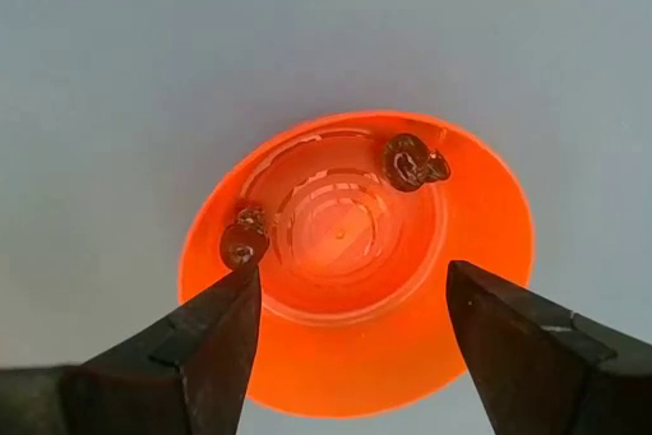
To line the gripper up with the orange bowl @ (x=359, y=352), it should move 0.9 cm to the right and 6.2 cm down.
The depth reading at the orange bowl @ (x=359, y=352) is 17.9 cm.
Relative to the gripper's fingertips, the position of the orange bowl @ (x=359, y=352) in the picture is lower.
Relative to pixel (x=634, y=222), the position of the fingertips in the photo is lower.
